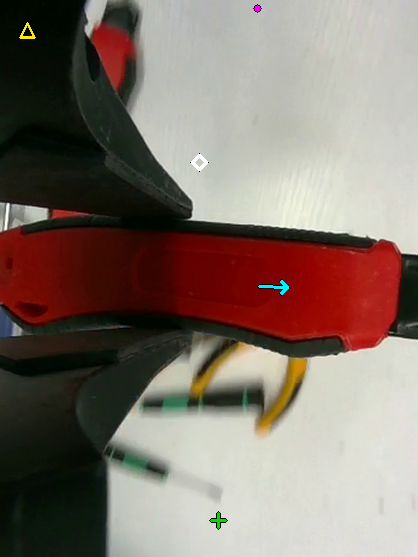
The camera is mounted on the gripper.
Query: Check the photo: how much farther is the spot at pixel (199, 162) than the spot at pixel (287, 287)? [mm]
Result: 191
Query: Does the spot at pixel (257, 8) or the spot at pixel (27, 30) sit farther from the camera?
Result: spot at pixel (257, 8)
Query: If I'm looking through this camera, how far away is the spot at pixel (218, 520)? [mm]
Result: 411
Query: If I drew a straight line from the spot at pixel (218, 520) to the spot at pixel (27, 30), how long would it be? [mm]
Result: 436
